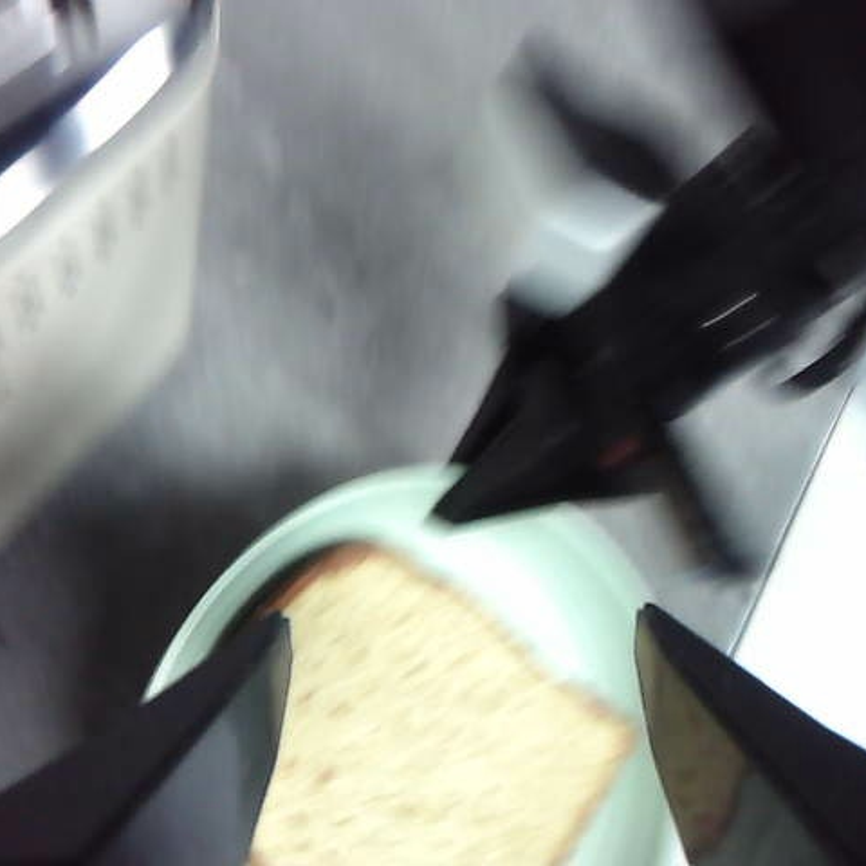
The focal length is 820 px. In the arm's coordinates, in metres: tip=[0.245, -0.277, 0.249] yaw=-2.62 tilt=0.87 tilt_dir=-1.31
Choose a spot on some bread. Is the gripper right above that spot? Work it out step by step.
Bread: at (435, 724)
Where the gripper would land: (344, 733)
Offset right in the image ≈ 0.027 m
Offset up in the image ≈ 0.003 m
Image right, in the arm's axes = (cos(yaw), sin(yaw)) = (cos(-2.62), sin(-2.62)) = (-0.867, -0.498)
Image up, in the arm's axes = (-sin(yaw), cos(yaw)) = (0.498, -0.867)
Move = offset right · image right + offset up · image up = 0.027 · (-0.867, -0.498) + 0.003 · (0.498, -0.867) = (-0.022, -0.016) m
Target = tip + move = (0.245, -0.277) + (-0.022, -0.016) = (0.223, -0.293) m
Distance to move = √((-0.022)² + (-0.016)²) = 0.027 m
Lined up (within 0.02 m)? 0.027 ≥ 0.02, so no
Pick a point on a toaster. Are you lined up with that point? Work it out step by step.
Toaster: at (22, 361)
Where the gripper would land: (344, 733)
Offset right in the image ≈ -0.094 m
Offset up in the image ≈ 0.085 m
Image right, in the arm's axes = (cos(yaw), sin(yaw)) = (cos(-2.62), sin(-2.62)) = (-0.867, -0.498)
Image up, in the arm's axes = (-sin(yaw), cos(yaw)) = (0.498, -0.867)
Move = offset right · image right + offset up · image up = -0.094 · (-0.867, -0.498) + 0.085 · (0.498, -0.867) = (0.124, -0.027) m
Target = tip + move = (0.245, -0.277) + (0.124, -0.027) = (0.369, -0.304) m
Distance to move = √(0.124² + (-0.027)²) = 0.127 m
Lined up (within 0.02 m)? 0.127 ≥ 0.02, so no
